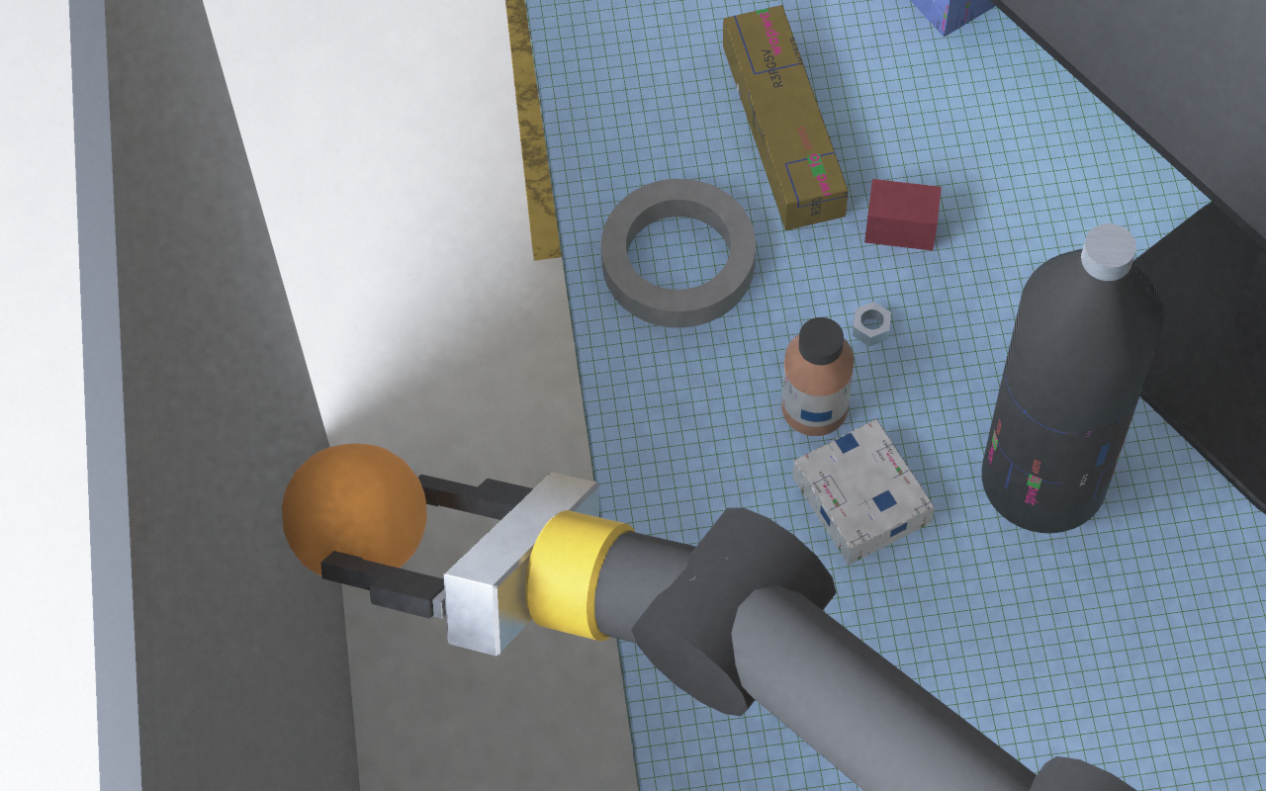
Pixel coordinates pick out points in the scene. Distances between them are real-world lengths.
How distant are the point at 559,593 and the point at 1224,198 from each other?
589 mm

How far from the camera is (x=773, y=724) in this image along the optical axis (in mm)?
1673

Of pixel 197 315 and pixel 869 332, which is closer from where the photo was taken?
pixel 197 315

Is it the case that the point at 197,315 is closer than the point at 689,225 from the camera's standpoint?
Yes

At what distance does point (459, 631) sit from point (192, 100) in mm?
582

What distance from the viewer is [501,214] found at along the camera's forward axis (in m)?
2.763

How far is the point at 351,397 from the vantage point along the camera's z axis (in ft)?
8.730

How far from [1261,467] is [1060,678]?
0.212 m

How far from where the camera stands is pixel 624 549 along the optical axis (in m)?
1.374

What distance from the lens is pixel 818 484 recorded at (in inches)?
67.82

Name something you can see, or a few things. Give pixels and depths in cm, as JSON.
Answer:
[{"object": "nut", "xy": [871, 313], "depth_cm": 180.8}, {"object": "block", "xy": [902, 215], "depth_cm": 181.1}]

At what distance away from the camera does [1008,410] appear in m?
1.631

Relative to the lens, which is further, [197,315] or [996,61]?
[996,61]

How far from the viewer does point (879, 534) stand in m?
1.705

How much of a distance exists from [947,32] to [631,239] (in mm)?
301

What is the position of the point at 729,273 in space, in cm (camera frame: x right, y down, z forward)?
(6.9, -8.8, 180.7)

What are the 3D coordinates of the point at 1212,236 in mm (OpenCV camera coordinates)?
(421, -115, 1829)

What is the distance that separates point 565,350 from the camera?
8.800ft
